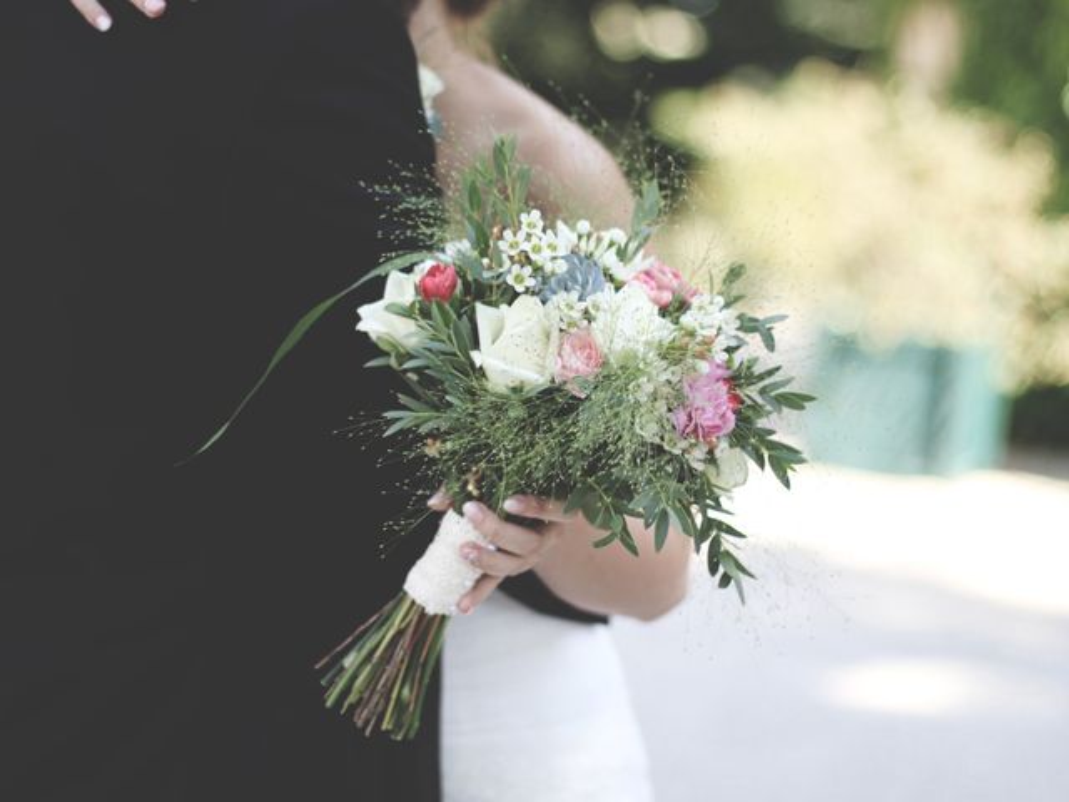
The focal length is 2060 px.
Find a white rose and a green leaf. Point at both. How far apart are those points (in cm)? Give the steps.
White rose: pixel (515, 343), depth ≈ 138.3 cm
Green leaf: pixel (298, 338), depth ≈ 131.8 cm
Offset across the image ≈ 13.8 cm
Depth offset = 138.3 − 131.8 = 6.5 cm
Distance = √(offset across the image² + depth offset²) = √(13.8² + 6.5²) = 15.3 cm
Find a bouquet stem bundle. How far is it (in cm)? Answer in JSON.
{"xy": [401, 640], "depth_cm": 149.6}
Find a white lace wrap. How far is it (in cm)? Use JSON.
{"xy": [445, 567], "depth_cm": 144.7}
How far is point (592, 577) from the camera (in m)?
1.651
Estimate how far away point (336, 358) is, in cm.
138.4
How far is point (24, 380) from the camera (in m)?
1.304
